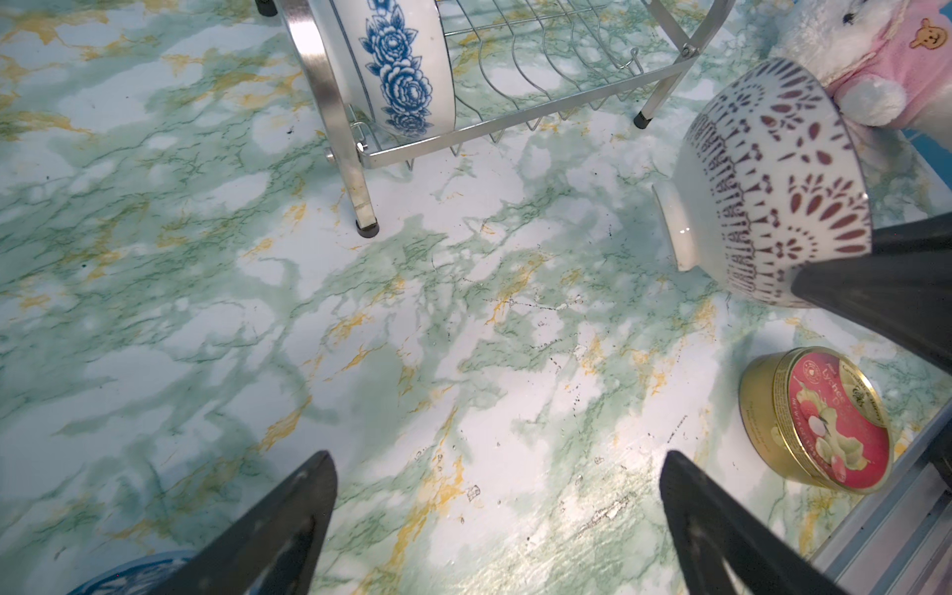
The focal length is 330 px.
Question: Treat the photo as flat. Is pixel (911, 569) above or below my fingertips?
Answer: below

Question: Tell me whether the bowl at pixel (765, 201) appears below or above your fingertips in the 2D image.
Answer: above

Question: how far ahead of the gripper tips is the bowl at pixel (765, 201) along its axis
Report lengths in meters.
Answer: 0.068 meters

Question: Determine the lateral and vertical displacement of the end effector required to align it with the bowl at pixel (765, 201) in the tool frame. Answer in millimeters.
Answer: 108 millimeters to the right, then 54 millimeters up

